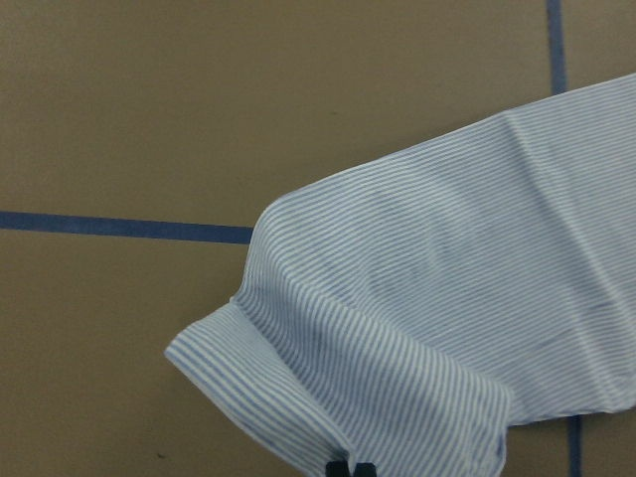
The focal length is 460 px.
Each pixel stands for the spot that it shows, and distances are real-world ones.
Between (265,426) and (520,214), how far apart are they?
186mm

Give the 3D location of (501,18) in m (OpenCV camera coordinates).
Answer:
(0.120, -0.147, 0.303)

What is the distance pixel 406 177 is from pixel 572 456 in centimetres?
17.2

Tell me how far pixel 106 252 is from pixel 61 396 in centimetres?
7.4

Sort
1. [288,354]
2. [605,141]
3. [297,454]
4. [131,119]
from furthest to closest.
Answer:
[605,141] > [131,119] > [288,354] > [297,454]

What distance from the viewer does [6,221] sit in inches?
9.66

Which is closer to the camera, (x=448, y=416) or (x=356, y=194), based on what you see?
(x=448, y=416)

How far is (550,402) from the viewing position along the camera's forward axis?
0.804 ft

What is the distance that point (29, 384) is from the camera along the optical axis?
0.743 feet

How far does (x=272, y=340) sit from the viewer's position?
0.687 ft

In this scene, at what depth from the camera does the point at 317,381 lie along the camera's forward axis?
0.192 metres

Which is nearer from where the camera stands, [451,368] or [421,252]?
[451,368]

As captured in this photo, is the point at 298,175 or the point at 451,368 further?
the point at 298,175

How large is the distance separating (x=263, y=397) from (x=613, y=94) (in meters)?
0.287

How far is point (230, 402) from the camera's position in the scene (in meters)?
0.169

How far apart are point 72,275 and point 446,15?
27.5 centimetres

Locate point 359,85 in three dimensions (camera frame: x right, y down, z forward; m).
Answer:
(0.025, -0.095, 0.282)

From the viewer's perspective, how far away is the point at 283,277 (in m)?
0.213

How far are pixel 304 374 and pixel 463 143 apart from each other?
162mm

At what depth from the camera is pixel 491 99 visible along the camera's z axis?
28.7 centimetres

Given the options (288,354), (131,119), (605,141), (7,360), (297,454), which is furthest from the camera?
(605,141)

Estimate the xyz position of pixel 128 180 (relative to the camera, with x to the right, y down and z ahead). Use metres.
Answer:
(-0.105, -0.034, 0.256)

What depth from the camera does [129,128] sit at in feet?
0.866
